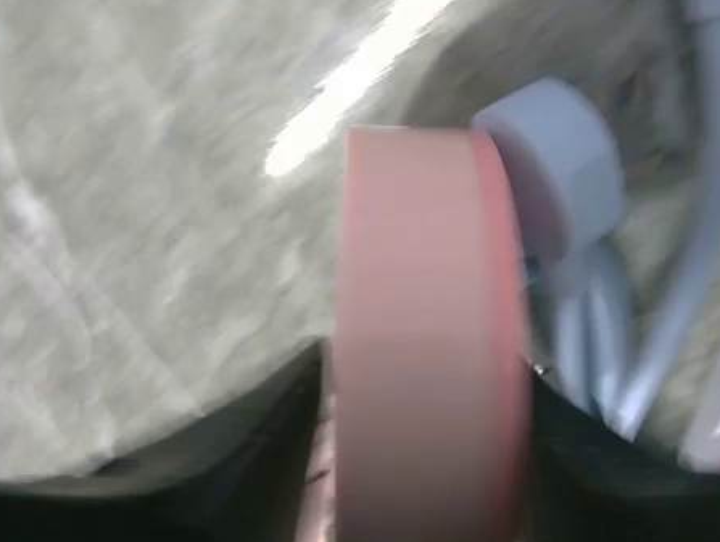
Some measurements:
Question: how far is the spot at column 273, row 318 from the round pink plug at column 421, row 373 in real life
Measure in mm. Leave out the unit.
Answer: 133

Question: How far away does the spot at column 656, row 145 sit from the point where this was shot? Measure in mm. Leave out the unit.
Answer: 144

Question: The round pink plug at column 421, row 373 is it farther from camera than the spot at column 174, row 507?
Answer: Yep.

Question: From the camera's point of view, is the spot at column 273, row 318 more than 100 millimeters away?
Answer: Yep.

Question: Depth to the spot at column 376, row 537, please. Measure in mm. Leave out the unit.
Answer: 103

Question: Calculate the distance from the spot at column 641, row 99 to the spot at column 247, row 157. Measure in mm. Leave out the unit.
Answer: 111

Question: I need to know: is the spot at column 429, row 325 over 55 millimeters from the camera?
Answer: Yep.

